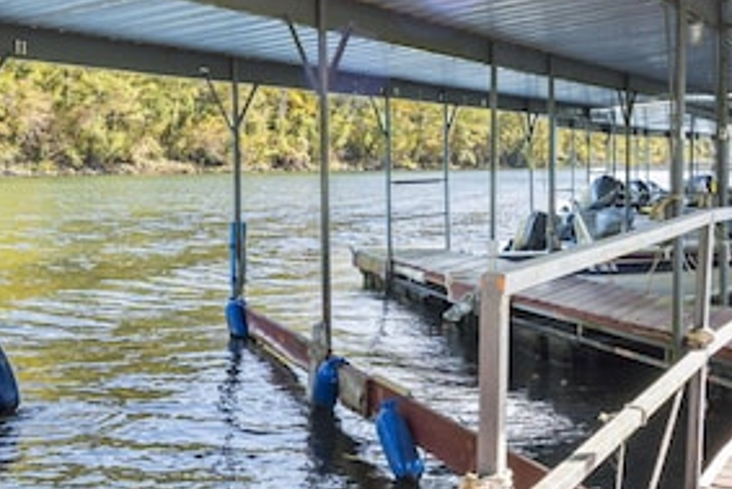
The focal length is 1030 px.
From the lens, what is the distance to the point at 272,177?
63.4m

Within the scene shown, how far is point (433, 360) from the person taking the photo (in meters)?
12.2

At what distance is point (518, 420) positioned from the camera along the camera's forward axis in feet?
30.7

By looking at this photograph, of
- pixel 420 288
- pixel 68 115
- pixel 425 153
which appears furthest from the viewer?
pixel 425 153

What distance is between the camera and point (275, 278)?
778 inches

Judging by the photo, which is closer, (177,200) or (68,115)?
(177,200)

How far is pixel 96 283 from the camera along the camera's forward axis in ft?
61.4

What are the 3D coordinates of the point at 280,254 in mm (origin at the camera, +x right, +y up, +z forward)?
(-1989, -229, 23754)

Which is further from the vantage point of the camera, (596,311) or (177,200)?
(177,200)

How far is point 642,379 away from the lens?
1111 cm

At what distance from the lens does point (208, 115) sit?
5445cm

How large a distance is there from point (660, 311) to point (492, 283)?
8.77 metres

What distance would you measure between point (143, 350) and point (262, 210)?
80.9ft

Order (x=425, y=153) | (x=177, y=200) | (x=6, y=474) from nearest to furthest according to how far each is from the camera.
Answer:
(x=6, y=474) → (x=177, y=200) → (x=425, y=153)

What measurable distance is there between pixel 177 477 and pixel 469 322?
7266 mm

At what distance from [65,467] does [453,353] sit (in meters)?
6.18

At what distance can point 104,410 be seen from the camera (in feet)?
30.5

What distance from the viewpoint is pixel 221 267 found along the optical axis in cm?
2130

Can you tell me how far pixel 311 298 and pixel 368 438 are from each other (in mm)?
8724

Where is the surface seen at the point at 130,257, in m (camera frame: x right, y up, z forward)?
(-5.25, -0.29, 22.60)

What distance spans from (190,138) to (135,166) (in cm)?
385

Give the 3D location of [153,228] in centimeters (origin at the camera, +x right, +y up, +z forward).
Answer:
(-607, 44, 2904)
